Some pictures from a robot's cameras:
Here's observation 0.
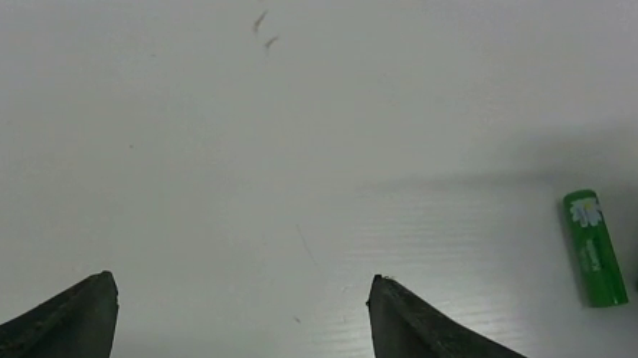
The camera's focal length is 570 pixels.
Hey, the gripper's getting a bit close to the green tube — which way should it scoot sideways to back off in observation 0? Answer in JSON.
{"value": "left"}
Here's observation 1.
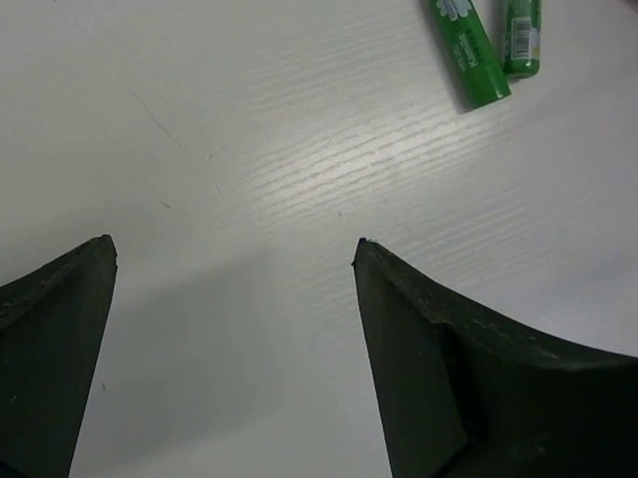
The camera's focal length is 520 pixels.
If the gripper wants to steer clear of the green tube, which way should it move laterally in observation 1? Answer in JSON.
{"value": "left"}
